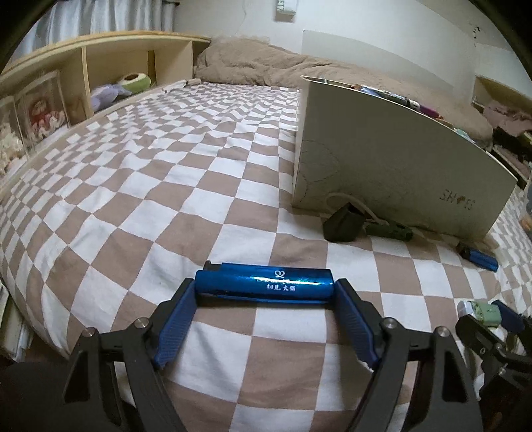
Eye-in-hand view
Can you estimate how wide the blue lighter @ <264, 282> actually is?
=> 2.0 cm
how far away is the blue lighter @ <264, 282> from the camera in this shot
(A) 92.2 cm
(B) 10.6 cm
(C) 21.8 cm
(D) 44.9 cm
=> B
